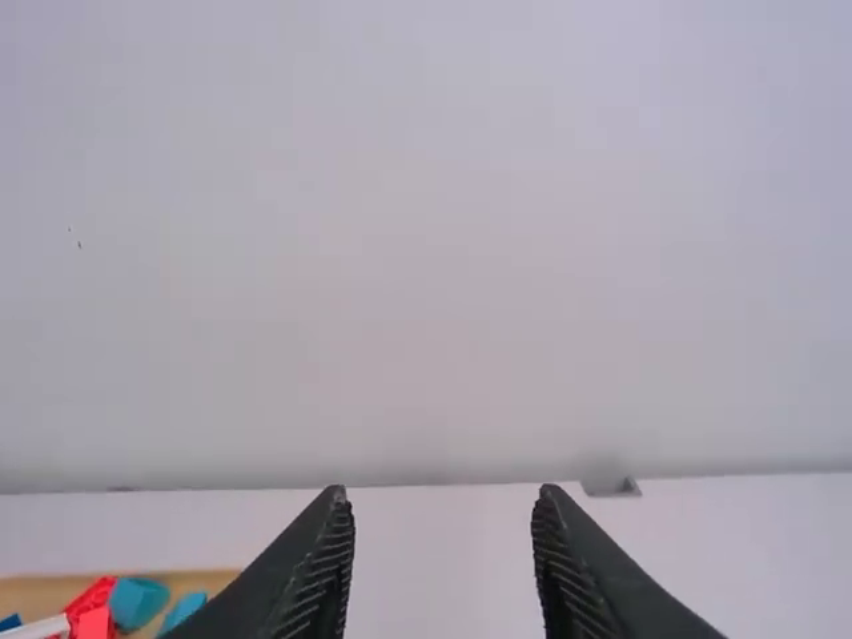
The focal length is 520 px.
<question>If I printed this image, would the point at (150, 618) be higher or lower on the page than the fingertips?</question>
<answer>The point at (150, 618) is lower in the image.</answer>
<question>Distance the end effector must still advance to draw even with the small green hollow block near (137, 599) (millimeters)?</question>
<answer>208 mm or so.</answer>
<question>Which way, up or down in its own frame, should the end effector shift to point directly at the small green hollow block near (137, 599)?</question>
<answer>You'd move down.</answer>
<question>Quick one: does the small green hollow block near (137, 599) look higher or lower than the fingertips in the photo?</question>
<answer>The small green hollow block near (137, 599) is lower in the photo.</answer>
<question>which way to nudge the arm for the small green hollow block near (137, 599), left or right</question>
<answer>Left.</answer>
